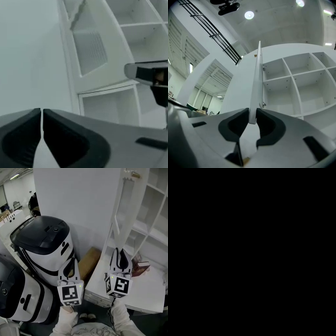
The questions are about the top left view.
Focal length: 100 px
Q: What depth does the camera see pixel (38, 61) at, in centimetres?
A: 73.0 centimetres
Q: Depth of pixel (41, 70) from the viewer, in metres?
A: 0.725 metres
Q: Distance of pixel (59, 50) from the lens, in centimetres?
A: 76.7 centimetres
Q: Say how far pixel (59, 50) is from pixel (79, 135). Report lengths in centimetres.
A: 77.1 centimetres
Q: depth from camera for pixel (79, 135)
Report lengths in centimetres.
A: 7.3 centimetres
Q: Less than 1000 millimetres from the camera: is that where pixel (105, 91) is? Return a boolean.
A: True
